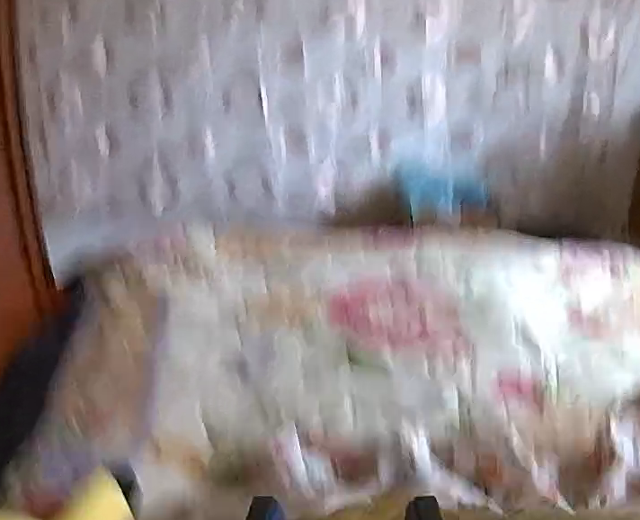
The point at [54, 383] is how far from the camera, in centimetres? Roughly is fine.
Estimated at 73 centimetres.
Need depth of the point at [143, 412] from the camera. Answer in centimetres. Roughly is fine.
It's 68 centimetres away.
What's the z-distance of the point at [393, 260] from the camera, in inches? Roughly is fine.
Estimated at 48 inches.
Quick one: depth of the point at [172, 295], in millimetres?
Estimated at 997 millimetres.
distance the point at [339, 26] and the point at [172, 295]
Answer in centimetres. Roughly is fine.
The distance is about 115 centimetres.
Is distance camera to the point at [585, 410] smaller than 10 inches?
Nope
